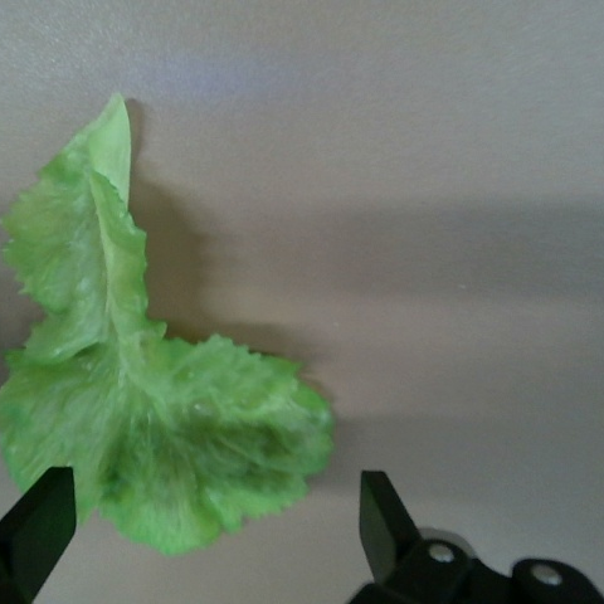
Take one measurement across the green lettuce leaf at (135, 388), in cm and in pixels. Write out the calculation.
Physical size ≈ 14.9 cm
Edges: (12, 206), (231, 530)
Size in pixels = √((231 - 12)² + (530 - 206)²) = 391 px
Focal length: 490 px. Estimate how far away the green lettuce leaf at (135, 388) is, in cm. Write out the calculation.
Depth = focal length × physical size / size in pixels = 490 × 14.9 / 391 = 18.7 cm
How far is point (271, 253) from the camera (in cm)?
16.6
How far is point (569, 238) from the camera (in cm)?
15.6
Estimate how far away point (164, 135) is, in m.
0.157
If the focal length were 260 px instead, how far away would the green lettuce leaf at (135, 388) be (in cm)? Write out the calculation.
Depth = focal length × physical size / size in pixels = 260 × 14.9 / 391 = 9.9 cm
